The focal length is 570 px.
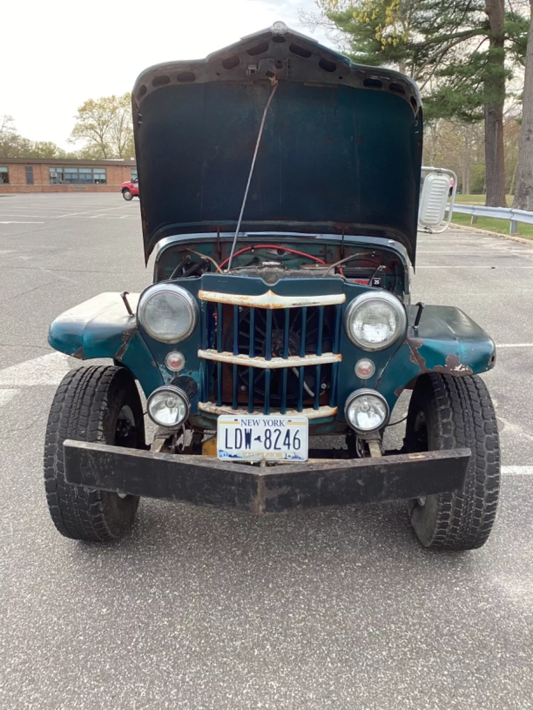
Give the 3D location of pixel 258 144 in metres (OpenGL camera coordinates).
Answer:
(-0.04, 1.13, -3.04)

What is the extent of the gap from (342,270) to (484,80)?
1755 centimetres

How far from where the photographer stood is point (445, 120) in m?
19.8

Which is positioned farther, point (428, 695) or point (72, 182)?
point (72, 182)

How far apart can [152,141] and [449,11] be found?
750 inches

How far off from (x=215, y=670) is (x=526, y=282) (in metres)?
8.38

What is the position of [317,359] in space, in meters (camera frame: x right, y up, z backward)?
(0.20, -0.02, -2.25)

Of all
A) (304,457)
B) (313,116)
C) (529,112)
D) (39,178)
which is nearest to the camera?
(304,457)

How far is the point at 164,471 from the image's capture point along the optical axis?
6.82 feet

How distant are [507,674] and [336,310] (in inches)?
55.9

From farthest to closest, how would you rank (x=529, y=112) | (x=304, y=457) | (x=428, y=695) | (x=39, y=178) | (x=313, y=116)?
(x=39, y=178) > (x=529, y=112) > (x=313, y=116) > (x=304, y=457) > (x=428, y=695)

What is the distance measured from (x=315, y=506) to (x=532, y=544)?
1.26 meters

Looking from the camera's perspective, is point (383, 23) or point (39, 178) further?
point (39, 178)

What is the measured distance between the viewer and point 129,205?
34000mm

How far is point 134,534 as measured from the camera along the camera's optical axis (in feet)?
8.83

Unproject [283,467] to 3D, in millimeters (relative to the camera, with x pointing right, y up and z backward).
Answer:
(61, -399, -2025)

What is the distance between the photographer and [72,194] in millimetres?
53656

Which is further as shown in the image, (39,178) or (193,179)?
(39,178)

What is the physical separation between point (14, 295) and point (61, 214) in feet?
60.0

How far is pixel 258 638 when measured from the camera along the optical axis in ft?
6.91

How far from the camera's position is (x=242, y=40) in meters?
2.53

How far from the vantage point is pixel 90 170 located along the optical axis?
198 ft

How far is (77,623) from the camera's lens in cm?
216
